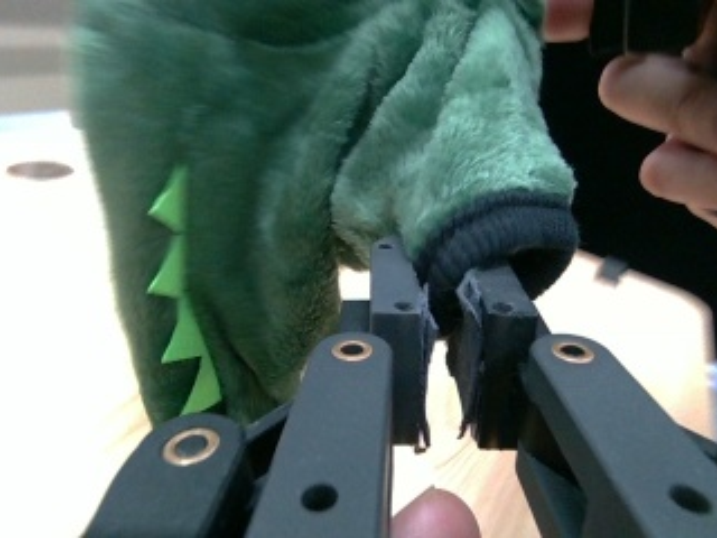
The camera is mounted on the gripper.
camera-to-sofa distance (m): Sofa not found.
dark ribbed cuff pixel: (496,240)
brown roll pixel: Not in this picture.
